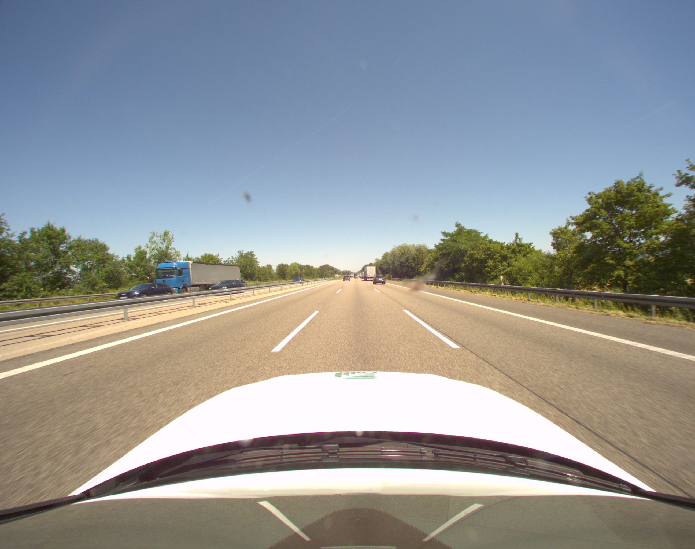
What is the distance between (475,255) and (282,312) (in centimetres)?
2526

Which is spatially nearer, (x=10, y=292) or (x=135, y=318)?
(x=135, y=318)

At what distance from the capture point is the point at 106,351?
211 inches

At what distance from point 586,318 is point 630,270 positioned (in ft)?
27.2

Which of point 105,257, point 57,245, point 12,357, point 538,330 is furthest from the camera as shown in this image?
point 105,257

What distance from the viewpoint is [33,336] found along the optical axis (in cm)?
700

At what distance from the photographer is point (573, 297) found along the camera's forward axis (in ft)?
45.2

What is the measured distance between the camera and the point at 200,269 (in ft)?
109

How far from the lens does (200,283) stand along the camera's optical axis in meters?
33.0

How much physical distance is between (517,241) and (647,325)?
26.0 metres

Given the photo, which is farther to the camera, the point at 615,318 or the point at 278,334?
the point at 615,318

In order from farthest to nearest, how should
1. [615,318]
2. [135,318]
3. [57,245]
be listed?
[57,245] → [135,318] → [615,318]

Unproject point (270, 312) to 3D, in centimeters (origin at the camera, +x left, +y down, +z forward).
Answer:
(345, 164, 1091)

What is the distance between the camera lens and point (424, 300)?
15519 mm

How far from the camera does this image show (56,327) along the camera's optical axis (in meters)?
8.47

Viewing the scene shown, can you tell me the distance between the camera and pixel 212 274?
118 ft

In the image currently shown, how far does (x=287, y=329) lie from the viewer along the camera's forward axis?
7.39 meters

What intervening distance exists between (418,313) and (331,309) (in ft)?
12.4

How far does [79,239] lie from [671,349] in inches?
1959

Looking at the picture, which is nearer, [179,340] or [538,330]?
[179,340]

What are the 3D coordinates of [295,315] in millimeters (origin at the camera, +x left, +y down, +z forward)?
(2210, 1607, 10046)

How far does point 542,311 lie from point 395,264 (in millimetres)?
67758

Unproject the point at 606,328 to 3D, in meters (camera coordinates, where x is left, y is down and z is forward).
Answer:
(-6.89, 1.50, 7.06)
